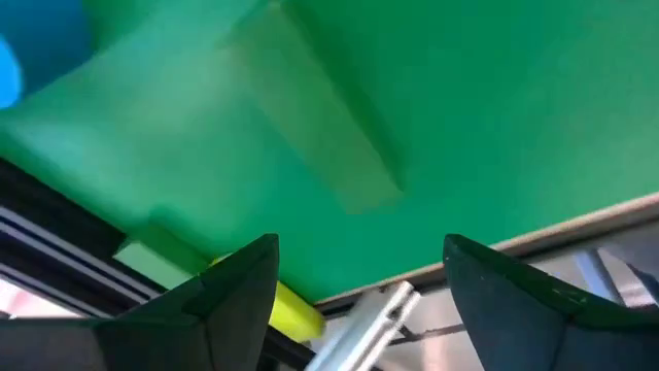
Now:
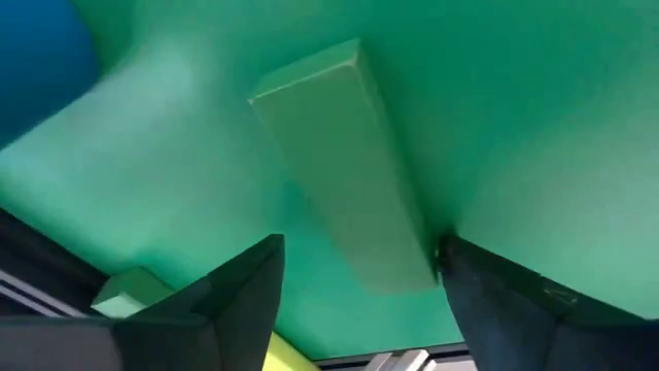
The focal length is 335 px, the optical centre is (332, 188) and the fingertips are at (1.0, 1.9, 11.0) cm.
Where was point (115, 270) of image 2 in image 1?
[132, 230]
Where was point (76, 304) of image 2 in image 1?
[98, 255]
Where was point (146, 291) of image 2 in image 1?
[159, 242]
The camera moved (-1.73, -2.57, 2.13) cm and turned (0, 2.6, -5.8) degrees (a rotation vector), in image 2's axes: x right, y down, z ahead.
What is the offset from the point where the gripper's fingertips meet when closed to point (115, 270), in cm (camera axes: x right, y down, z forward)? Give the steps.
Match in image 1: (132, 230)
Lens distortion: small
Corrected for the turn = (132, 230) rotated by (0, -2.6, 5.8) degrees = (107, 209)
Shift in y = 209 - 270 = -61 px
Pixels from centre = 209 - 188 = 21 px
Depth = (focal length * move down - pixels from centre * move ahead) / shift = (335 * (-2.57) - 21 * 2.13) / (-61) = (-860.95 - 44.73) / (-61) = -905.68 / (-61) = 14.8 cm
Right of the camera: about -9.7 cm
Down from the camera: about 3.7 cm
From the fingertips = (right, down, depth) - fingertips = (-9.7, 3.7, 14.8) - (1.0, 1.9, 11.0) = (-10.7, 1.8, 3.8) cm
Would closing now pinch that exact spot? no
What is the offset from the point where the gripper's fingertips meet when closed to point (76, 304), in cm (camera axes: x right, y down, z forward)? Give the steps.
Match in image 1: (98, 255)
Lens distortion: small
Corrected for the turn = (98, 255) rotated by (0, -2.6, 5.8) degrees = (69, 232)
Shift in y = 232 - 304 = -72 px
Pixels from centre = 232 - 188 = 44 px
Depth = (focal length * move down - pixels from centre * move ahead) / shift = (335 * (-2.57) - 44 * 2.13) / (-72) = (-860.95 - 93.72) / (-72) = -954.67 / (-72) = 13.3 cm
Right of the camera: about -10.3 cm
Down from the camera: about 4.7 cm
From the fingertips = (right, down, depth) - fingertips = (-10.3, 4.7, 13.3) - (1.0, 1.9, 11.0) = (-11.3, 2.8, 2.3) cm
Would closing now pinch that exact spot? no
